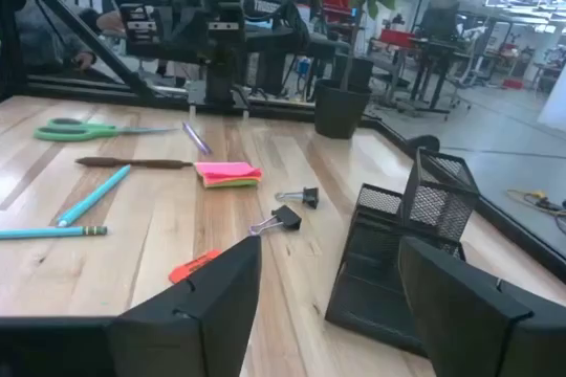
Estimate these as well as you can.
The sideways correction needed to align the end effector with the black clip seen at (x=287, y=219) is 2.4 cm to the left.
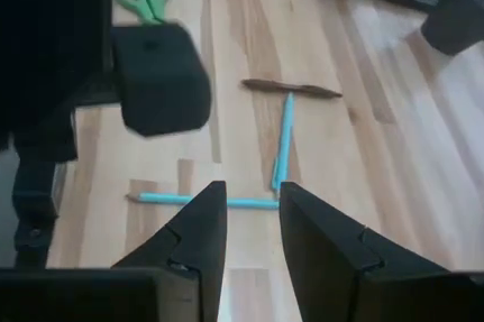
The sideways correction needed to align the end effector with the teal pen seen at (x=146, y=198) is 7.4 cm to the left.
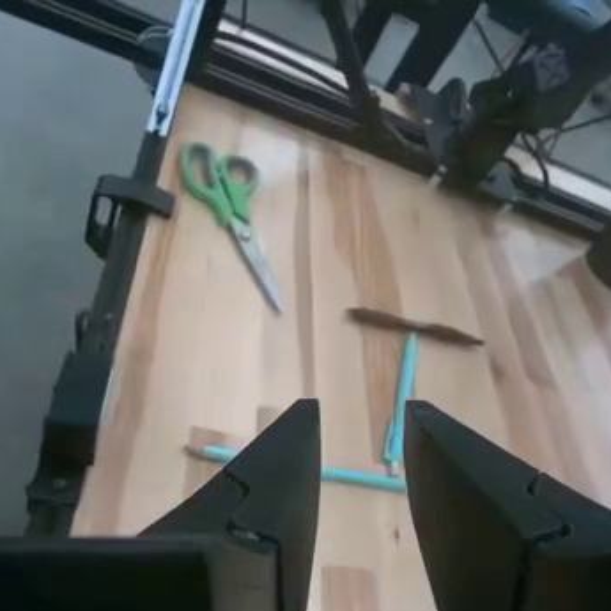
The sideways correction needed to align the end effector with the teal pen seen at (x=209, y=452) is 7.2 cm to the left.
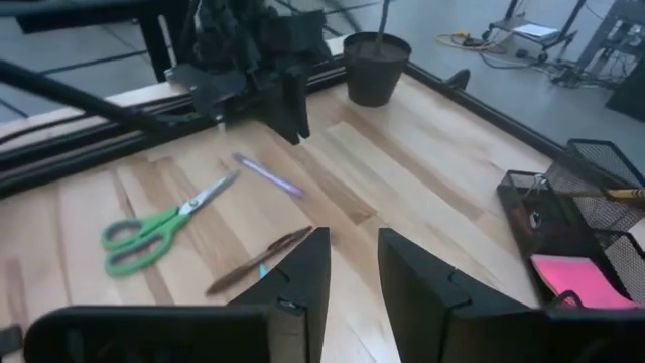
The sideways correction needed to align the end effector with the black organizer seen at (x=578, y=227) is 30.2 cm to the right.
